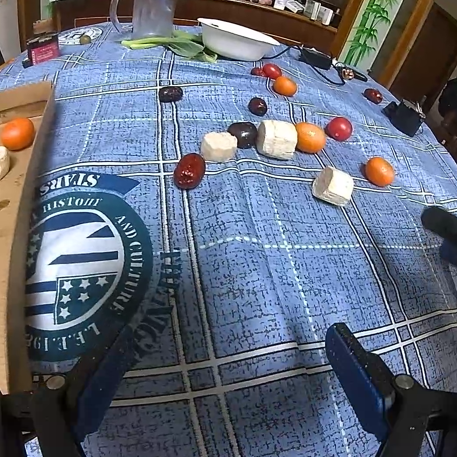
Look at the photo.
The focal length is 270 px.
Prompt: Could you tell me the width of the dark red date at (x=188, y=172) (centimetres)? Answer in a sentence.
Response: The dark red date at (x=188, y=172) is approximately 2.1 cm in width.

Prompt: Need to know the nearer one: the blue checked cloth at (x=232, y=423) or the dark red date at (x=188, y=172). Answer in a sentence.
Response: Between the blue checked cloth at (x=232, y=423) and the dark red date at (x=188, y=172), the one closer to the camera is the blue checked cloth.

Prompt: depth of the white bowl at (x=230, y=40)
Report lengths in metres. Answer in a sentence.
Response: Measured from the camera, the white bowl at (x=230, y=40) is 0.332 m away.

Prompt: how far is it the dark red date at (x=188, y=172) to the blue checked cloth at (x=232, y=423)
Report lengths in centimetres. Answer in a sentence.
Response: distance from the dark red date at (x=188, y=172) to the blue checked cloth at (x=232, y=423) is roughly 15.9 cm

